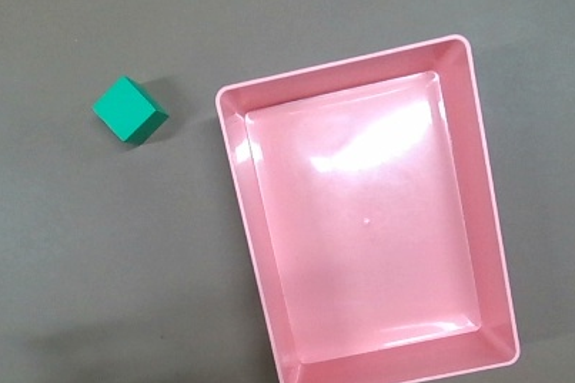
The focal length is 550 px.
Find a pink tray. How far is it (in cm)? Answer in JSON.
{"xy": [360, 157], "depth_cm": 61.5}
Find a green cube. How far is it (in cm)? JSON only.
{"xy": [131, 114], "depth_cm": 56.8}
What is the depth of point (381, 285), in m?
0.639
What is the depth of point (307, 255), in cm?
63.6
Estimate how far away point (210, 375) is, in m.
0.664
